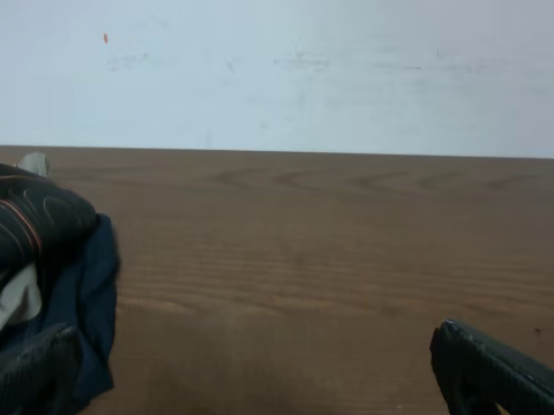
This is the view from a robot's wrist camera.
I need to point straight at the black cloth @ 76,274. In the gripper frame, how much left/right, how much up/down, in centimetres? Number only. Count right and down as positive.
(-15.4, 11.8)
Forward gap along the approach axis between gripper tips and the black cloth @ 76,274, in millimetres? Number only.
189
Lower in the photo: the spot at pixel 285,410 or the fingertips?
the spot at pixel 285,410
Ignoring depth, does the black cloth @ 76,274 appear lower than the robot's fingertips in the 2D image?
no
